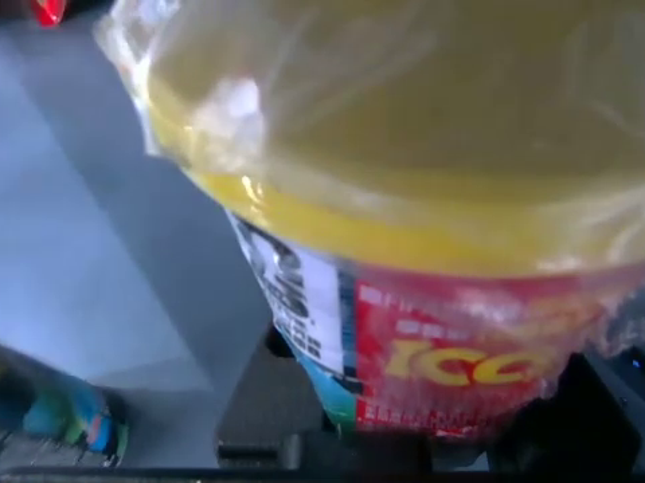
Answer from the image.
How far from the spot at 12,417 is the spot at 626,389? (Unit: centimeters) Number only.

28.4

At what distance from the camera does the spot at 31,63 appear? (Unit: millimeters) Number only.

405

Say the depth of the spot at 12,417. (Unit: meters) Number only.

0.156

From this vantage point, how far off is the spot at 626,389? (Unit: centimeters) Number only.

23.0

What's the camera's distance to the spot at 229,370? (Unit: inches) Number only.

10.5

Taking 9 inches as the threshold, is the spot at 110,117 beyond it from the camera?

Yep.

